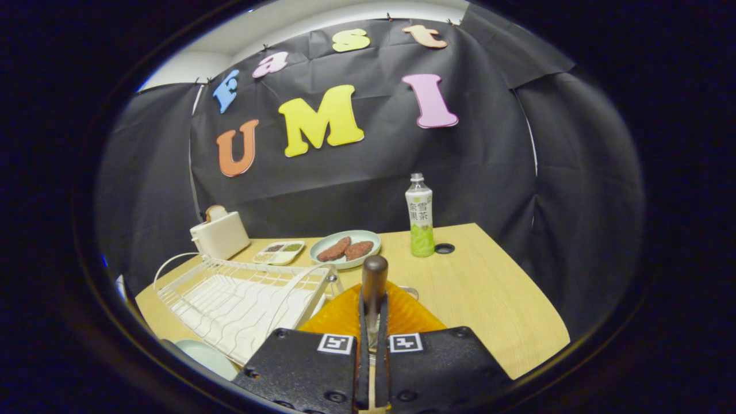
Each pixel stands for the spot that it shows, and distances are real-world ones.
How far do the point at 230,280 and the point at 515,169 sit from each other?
1.04m

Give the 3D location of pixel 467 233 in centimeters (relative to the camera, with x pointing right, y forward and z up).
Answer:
(27.2, 48.5, -7.5)

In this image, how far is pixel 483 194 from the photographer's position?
620mm

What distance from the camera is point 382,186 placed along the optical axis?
669 millimetres

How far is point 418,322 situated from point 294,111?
0.88 meters

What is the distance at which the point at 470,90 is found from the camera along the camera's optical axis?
1.690 feet

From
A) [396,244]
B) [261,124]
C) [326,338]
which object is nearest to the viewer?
[326,338]

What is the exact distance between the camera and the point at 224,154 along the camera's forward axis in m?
0.71

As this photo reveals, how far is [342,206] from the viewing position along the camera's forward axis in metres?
0.71

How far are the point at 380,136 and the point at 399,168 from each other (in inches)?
6.03

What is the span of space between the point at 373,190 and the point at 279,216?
448 millimetres

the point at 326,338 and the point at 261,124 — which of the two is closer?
the point at 326,338

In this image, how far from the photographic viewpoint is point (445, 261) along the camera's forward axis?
36.5cm

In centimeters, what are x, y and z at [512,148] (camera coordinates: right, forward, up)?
(55.9, 54.4, 28.9)

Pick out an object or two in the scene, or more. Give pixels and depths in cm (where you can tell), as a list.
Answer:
- spoon (374, 274): 10.0 cm
- white toaster (220, 235): 48.5 cm
- small divided tray (280, 252): 52.7 cm
- orange ribbed basket (339, 318): 8.9 cm
- white wire dish rack (241, 295)
- drink bottle (420, 217): 37.5 cm

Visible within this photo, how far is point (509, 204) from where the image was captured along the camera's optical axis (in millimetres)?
603

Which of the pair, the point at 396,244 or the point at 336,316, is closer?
the point at 336,316

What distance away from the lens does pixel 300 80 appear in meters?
0.59
